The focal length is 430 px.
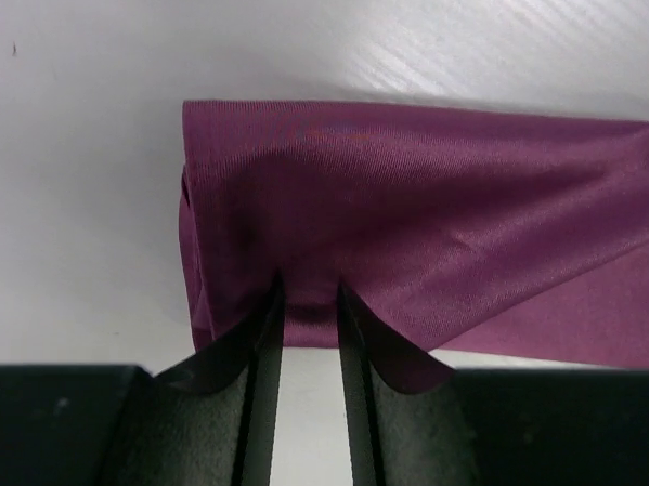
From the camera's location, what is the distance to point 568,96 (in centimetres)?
13.3

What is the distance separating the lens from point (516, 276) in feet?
0.494

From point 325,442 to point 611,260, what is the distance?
0.138 meters

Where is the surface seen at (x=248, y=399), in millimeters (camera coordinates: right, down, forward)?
(-14, 29, 75)

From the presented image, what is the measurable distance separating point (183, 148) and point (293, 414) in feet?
0.391

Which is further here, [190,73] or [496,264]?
[496,264]

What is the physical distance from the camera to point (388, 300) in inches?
6.05

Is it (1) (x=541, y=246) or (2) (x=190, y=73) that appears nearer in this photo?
(2) (x=190, y=73)

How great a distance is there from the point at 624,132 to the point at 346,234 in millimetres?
94

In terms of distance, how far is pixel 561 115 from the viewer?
0.135 m

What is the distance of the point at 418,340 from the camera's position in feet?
0.528

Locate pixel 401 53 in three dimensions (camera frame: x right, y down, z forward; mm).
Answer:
(23, -57, 126)

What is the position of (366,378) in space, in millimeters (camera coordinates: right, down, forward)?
(8, 26, 79)

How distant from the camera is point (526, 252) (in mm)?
148

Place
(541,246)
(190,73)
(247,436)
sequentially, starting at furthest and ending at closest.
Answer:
(541,246) > (190,73) > (247,436)

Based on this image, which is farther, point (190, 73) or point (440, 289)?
point (440, 289)

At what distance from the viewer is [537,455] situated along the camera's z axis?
29mm

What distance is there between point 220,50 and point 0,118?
0.072 metres

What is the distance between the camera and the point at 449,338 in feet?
0.529

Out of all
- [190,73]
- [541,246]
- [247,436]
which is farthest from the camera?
[541,246]

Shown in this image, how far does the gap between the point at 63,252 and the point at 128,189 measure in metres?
0.035

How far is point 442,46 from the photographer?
12.6 centimetres

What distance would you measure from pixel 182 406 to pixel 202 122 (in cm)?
10.3
